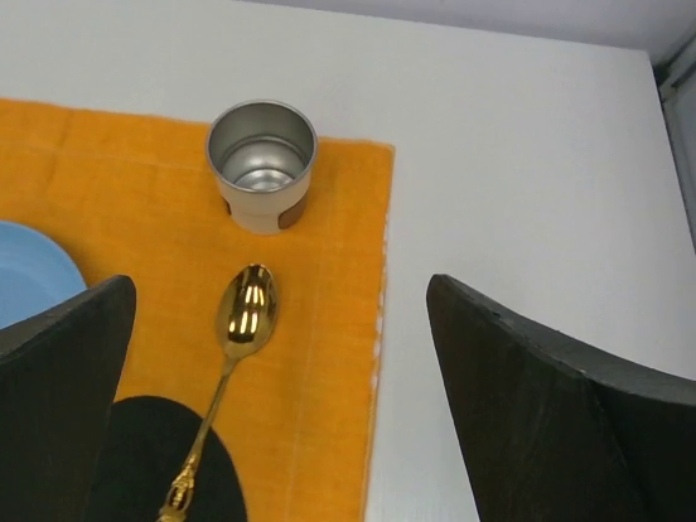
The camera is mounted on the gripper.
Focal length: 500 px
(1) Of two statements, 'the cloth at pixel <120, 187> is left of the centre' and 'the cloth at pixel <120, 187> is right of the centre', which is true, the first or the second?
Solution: The first.
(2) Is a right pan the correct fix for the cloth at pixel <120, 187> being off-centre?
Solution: No.
